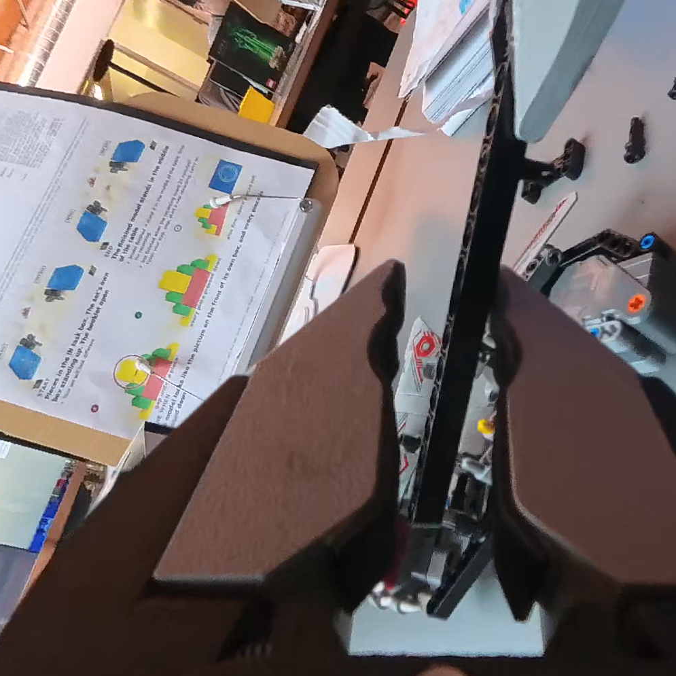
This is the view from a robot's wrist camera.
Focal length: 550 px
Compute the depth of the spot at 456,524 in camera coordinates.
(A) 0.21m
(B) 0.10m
(A)
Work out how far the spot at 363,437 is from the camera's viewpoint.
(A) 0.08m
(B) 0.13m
(A)
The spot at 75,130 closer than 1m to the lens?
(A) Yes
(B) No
(A)
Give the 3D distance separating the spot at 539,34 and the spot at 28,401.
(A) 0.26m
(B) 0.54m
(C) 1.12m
(B)
